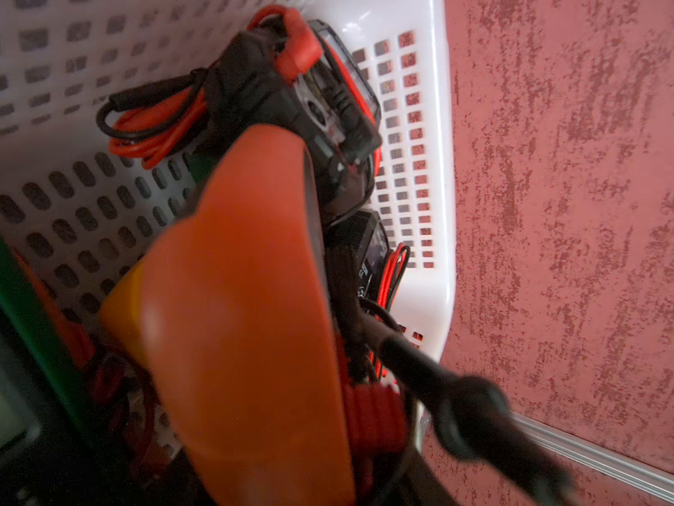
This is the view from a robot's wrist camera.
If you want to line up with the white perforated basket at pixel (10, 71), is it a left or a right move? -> left
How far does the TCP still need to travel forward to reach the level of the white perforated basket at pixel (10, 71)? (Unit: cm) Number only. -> 2.4
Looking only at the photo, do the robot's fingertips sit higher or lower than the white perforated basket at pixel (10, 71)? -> lower
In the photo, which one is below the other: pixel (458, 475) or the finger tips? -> pixel (458, 475)
